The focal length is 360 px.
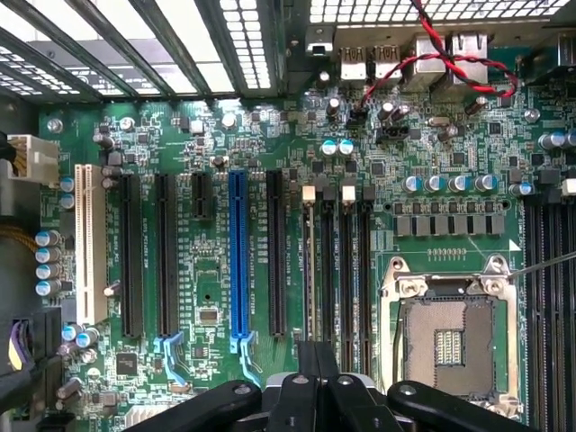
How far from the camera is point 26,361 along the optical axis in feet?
0.523

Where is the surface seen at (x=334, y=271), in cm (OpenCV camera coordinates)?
(2.6, 2.9, 19.9)

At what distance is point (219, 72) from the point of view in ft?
0.560

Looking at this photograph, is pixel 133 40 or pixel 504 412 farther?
pixel 504 412

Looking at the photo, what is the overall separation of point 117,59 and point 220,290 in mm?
126

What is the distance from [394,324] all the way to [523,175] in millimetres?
111

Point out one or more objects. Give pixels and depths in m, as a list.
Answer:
- CPU socket (448, 338): 0.198 m

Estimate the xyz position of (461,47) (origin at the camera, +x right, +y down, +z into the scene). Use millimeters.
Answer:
(84, -83, 169)

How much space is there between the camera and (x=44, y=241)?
0.635ft

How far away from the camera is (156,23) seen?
126mm

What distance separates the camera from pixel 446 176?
0.654 feet

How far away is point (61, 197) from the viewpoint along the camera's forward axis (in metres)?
0.195

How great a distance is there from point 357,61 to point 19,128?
0.620 feet

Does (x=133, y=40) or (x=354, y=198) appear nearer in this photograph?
(x=133, y=40)

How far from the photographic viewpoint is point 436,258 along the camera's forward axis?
19.9cm

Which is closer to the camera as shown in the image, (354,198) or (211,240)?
(354,198)

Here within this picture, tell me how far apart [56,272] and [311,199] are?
15.0cm

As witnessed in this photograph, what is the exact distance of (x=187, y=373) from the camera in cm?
20.1
